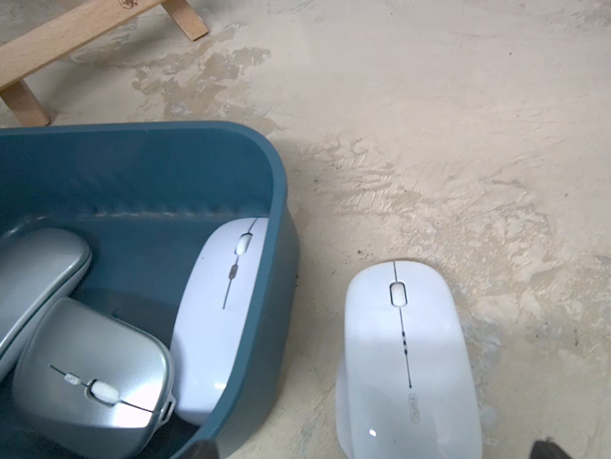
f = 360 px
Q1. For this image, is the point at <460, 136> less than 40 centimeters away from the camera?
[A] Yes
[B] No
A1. [A]

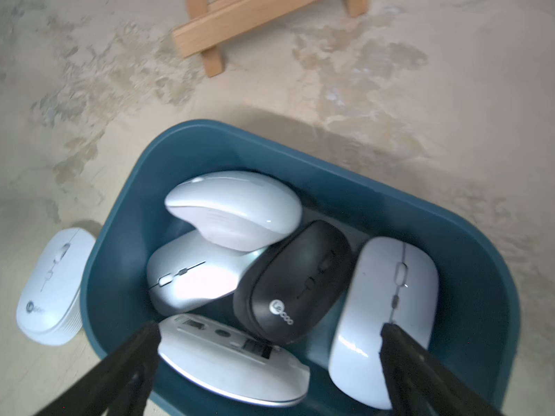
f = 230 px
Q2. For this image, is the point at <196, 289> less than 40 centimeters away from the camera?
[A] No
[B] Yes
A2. [B]

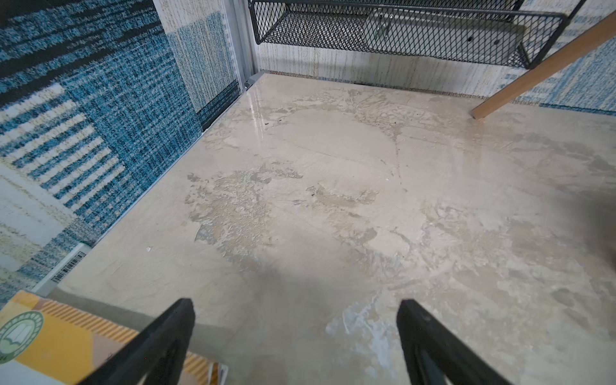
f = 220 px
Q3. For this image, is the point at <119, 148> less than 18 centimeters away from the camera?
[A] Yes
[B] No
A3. [B]

